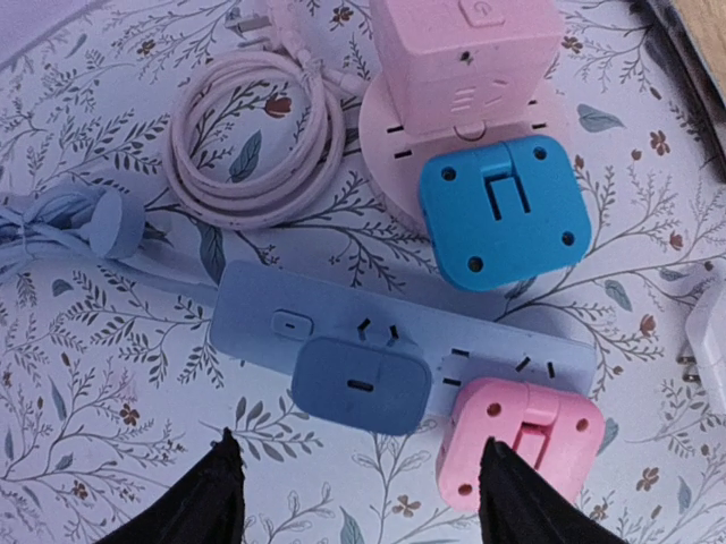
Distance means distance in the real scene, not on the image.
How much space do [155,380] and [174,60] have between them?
0.670 feet

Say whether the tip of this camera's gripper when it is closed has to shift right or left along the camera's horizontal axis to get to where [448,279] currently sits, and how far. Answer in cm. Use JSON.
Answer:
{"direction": "right", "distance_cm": 3.3}

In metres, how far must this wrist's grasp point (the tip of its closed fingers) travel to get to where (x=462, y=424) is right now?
0.05

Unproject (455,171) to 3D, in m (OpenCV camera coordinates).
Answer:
(0.037, -0.036, 0.142)

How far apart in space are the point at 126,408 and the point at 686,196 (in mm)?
361

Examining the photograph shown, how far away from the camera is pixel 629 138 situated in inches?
7.07

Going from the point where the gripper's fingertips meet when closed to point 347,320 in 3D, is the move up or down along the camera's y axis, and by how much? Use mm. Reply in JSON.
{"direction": "up", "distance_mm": 30}

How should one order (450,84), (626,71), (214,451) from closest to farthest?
1. (214,451)
2. (450,84)
3. (626,71)

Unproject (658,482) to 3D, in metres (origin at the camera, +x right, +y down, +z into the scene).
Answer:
(0.178, 0.128, 0.157)

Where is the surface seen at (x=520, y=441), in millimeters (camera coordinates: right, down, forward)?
(62, 67, 130)

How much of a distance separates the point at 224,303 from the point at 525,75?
0.16 meters

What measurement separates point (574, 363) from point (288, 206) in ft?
0.50

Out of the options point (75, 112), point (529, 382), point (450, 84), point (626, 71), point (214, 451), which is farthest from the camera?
point (75, 112)

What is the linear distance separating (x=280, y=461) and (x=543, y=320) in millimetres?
153

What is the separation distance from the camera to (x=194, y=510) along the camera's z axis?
6.2 cm

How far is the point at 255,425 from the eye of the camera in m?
0.18

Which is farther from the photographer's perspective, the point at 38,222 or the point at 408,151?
the point at 38,222

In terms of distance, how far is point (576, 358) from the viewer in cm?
14.7

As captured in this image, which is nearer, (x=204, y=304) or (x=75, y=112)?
(x=204, y=304)

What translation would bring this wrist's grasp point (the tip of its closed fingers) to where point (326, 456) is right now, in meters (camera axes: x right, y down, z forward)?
(-0.017, 0.044, 0.086)

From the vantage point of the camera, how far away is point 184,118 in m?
0.19

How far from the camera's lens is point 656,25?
184 mm

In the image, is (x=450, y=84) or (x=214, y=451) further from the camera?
(x=450, y=84)

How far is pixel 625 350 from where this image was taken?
0.17 m

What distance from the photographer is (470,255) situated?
13.8 cm

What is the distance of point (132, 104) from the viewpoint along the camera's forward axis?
0.21 metres

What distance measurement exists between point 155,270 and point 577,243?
21.1 cm
